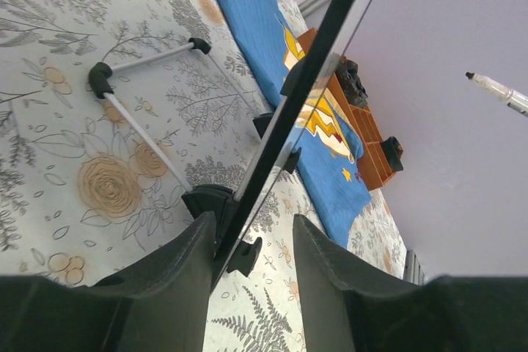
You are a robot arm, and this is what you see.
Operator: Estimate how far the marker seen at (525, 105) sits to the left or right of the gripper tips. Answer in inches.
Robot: Measured sideways from the fingers, the position of the marker seen at (525, 105) is 7.0 inches to the right.
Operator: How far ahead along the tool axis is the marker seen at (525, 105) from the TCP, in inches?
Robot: Looking down the gripper's axis, the fingertips are behind the marker seen at (525, 105) by 3.5 inches.
